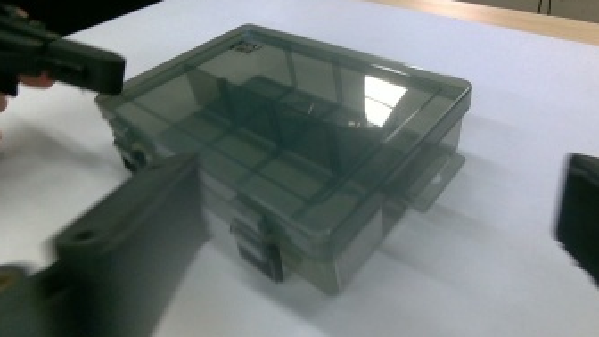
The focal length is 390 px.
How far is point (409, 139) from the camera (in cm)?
18.6
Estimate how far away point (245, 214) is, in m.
0.168
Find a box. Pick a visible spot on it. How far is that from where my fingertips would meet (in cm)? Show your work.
Where the fingertips would meet: pixel (374, 166), depth ≈ 11.2 cm
Box: pixel (305, 125), depth ≈ 22.6 cm
Forward = object depth - fingertip depth = 22.6 - 11.2 = 11.4 cm
Right of the fingertips ≈ -3.1 cm
Down from the fingertips ≈ -1.7 cm
Total distance = √(forward² + right² + down²) = √(11.4² + (-3.1)² + (-1.7)²) = 11.9 cm
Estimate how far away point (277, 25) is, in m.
0.431
